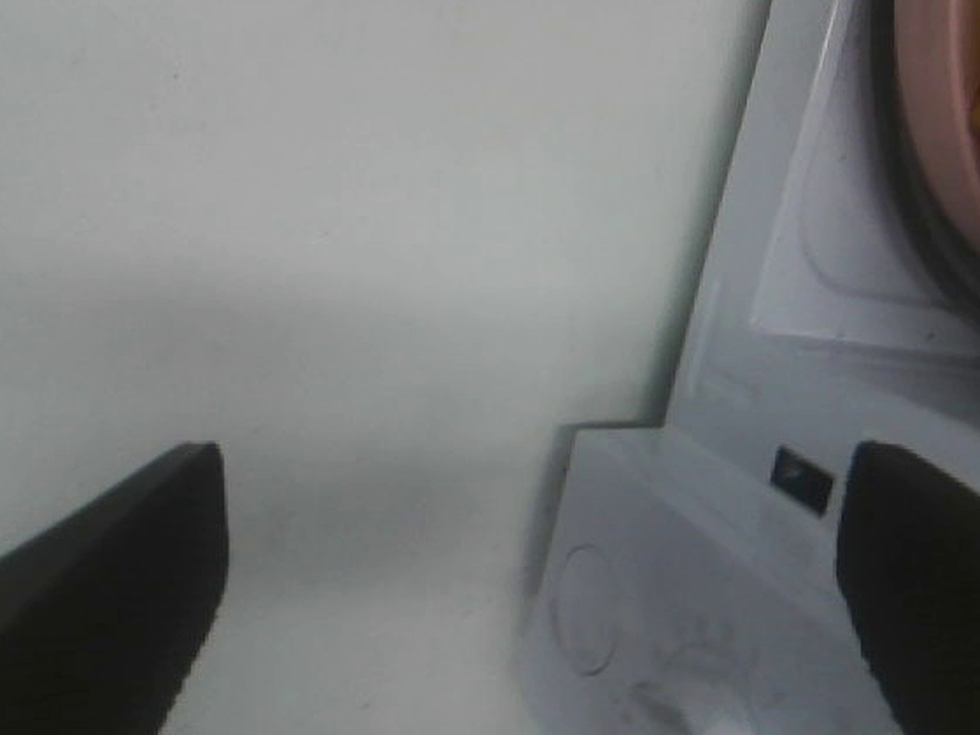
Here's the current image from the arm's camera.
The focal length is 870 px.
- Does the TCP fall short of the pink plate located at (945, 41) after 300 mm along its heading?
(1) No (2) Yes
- 1
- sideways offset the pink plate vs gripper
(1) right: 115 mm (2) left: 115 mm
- 1
